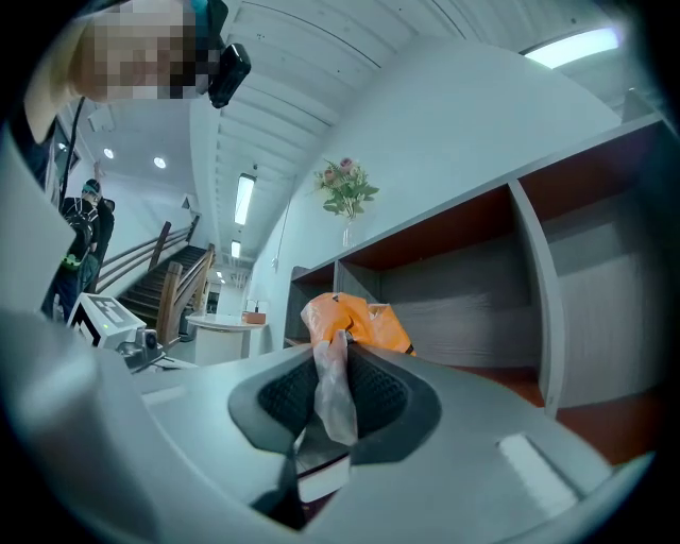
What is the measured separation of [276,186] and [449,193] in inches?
95.30

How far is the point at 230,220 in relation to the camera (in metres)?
2.850

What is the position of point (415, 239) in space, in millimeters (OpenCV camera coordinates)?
(121, -47, 244)

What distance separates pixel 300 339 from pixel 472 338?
0.482m

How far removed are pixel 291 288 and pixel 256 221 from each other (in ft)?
9.687

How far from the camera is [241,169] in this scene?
1.776 metres

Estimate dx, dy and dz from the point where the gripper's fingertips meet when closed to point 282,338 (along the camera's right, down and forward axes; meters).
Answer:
(-0.378, 0.403, 0.865)

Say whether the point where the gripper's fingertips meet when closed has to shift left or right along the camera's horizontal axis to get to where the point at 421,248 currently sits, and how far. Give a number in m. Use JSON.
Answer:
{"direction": "right", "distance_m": 0.151}

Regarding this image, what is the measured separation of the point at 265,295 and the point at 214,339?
72.3 cm

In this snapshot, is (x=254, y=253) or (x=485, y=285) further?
(x=254, y=253)

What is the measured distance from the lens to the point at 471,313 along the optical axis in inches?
8.51

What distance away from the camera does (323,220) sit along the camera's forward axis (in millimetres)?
823

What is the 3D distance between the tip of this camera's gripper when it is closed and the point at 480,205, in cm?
22.2

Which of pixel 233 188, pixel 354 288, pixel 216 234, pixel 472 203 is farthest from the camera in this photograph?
pixel 216 234

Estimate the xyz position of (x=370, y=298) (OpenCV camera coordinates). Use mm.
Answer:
(69, 68, 369)

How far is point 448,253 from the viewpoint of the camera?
0.888 ft

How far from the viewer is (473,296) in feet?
0.720

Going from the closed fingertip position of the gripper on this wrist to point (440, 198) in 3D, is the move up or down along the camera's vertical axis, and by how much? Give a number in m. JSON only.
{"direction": "up", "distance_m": 0.209}

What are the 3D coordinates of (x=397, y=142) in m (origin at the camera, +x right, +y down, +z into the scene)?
(0.194, -0.429, 0.448)

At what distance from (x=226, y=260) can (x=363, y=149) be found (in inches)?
191.48

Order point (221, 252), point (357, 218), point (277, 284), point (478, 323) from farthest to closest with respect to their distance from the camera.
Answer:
point (221, 252)
point (277, 284)
point (357, 218)
point (478, 323)

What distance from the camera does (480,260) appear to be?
0.719 feet

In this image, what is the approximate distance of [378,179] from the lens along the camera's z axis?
0.498m

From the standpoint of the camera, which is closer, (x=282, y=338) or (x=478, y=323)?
(x=478, y=323)

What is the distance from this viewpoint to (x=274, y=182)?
2.047 m

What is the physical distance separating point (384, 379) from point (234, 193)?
3.038 m

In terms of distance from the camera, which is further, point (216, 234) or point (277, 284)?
point (216, 234)
